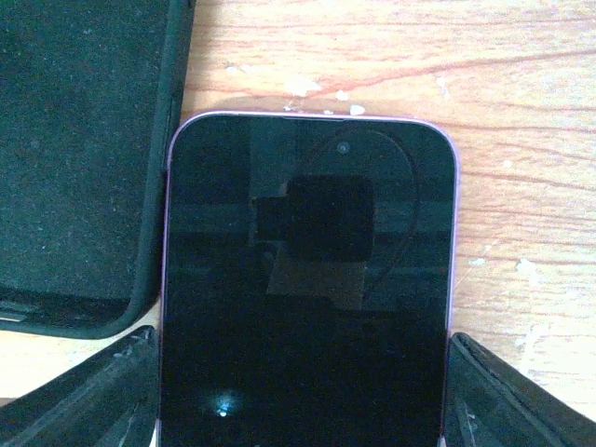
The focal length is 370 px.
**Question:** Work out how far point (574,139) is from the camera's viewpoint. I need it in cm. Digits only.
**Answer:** 9.8

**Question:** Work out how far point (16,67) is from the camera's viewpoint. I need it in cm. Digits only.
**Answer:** 9.4

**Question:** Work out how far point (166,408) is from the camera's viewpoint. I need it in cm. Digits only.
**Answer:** 9.0

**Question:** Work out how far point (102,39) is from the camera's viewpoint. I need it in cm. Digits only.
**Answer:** 9.4

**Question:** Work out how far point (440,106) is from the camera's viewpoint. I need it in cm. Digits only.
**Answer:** 9.8

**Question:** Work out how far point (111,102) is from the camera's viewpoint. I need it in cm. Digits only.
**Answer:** 9.4

